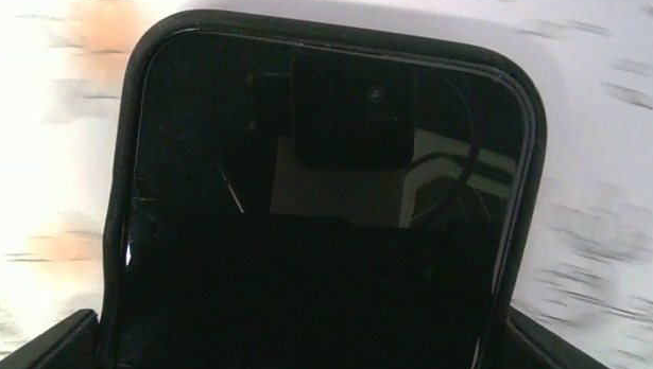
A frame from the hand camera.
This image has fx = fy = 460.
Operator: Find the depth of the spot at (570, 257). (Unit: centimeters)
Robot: 10.4 centimeters
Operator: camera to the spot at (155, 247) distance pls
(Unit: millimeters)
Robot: 89 millimeters
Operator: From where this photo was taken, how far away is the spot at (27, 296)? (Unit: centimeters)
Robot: 9.5 centimeters
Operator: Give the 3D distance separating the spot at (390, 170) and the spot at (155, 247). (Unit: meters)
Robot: 0.049 meters
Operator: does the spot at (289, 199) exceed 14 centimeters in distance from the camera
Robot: Nope
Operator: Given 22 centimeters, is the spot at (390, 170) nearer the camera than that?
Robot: Yep
